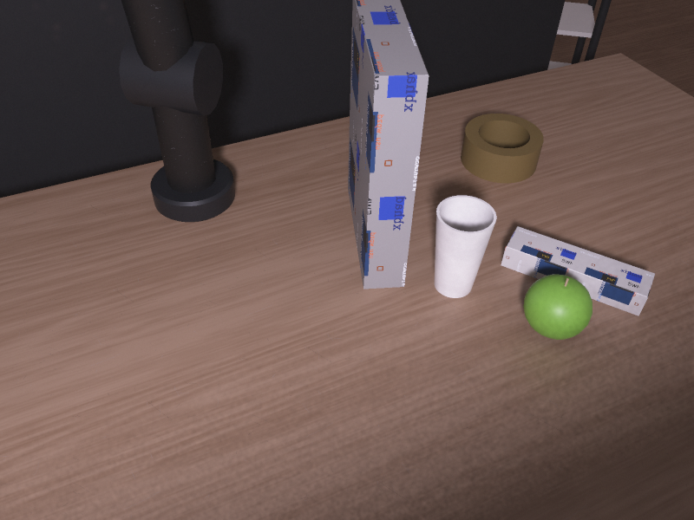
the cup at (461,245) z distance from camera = 72.2 cm
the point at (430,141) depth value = 103.7 cm
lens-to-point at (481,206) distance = 75.1 cm
